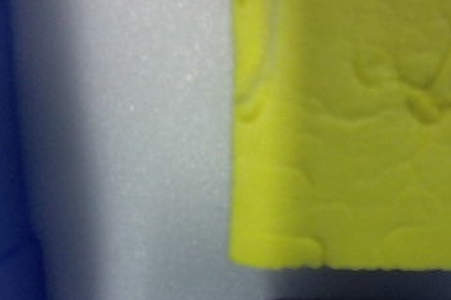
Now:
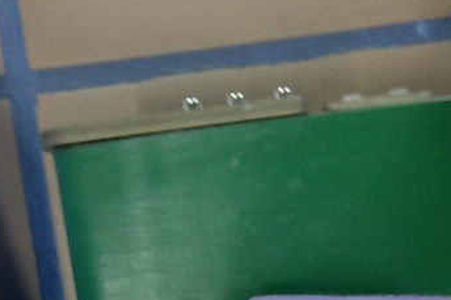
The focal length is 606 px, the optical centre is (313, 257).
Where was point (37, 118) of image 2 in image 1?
out of view
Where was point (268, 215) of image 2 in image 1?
out of view
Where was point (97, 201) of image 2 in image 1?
out of view
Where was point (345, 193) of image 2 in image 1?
out of view
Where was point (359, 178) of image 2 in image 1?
out of view
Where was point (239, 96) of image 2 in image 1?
out of view
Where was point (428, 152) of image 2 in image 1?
out of view
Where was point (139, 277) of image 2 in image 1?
out of view
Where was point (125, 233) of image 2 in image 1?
out of view
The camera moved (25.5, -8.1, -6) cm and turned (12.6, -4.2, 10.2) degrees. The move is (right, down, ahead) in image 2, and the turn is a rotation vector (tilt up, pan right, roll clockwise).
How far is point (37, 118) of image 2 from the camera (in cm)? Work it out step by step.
Match in image 1: out of view, so can't triangulate
Depth by eye ≈ 24.7 cm
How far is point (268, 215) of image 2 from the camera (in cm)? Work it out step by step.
Match in image 1: out of view, so can't triangulate
Depth by eye ≈ 18.3 cm
